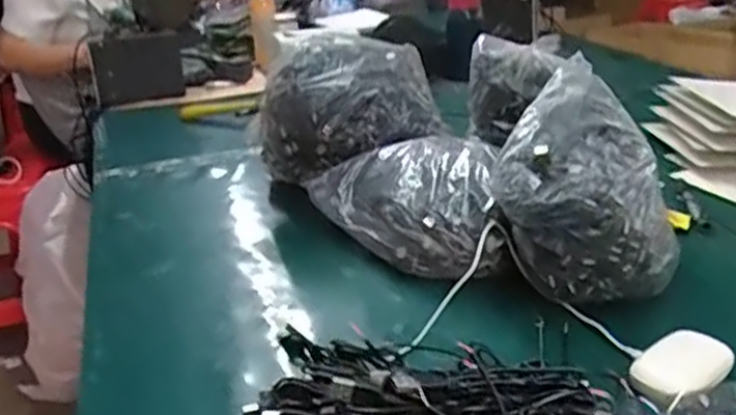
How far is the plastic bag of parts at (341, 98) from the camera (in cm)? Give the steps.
Edge pixels: (260, 126), (425, 70)
True size: about 23.9 cm
Apparent size = sqrt((425 - 260)^2 + (126 - 70)^2) = 174 px
Focal length: about 740 px
Distance = focal length * true size / apparent size = 740 * 23.9 / 174 = 101.6 cm
